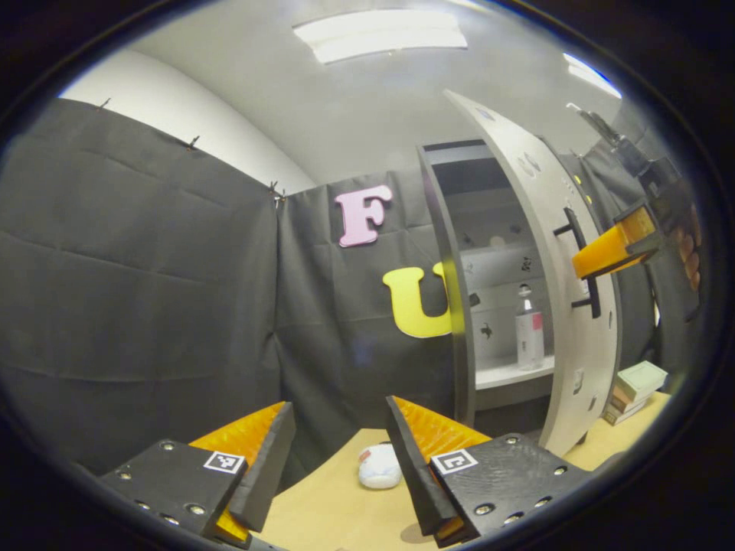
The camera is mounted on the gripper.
- direct distance the surface at x=405, y=218–the cabinet at x=462, y=230 (cm): 32
- depth at the cabinet at x=462, y=230 (cm): 76
- camera range to the surface at x=249, y=112 (cm): 148
- nearest pick (the surface at x=377, y=449, the surface at x=405, y=218): surface at x=377, y=449
- distance from camera to the surface at x=313, y=196 (cm): 119
- the surface at x=464, y=301 range from camera (cm): 42
